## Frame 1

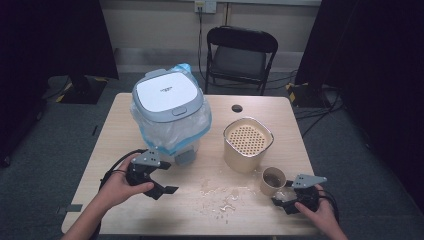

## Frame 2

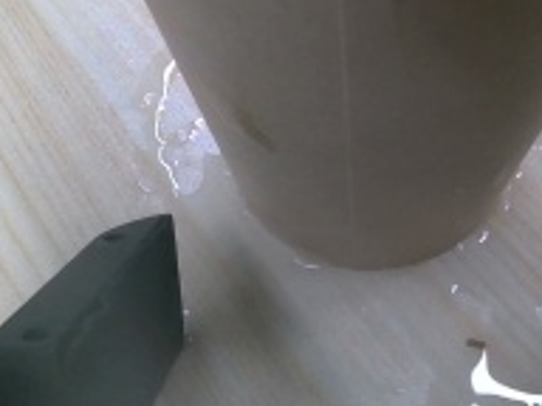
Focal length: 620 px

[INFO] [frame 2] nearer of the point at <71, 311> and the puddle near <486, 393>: point at <71, 311>
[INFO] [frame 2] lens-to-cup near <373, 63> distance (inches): 2
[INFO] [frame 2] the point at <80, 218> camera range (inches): 5
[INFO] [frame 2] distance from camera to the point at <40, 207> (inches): 5
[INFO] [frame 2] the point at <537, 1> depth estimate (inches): 2
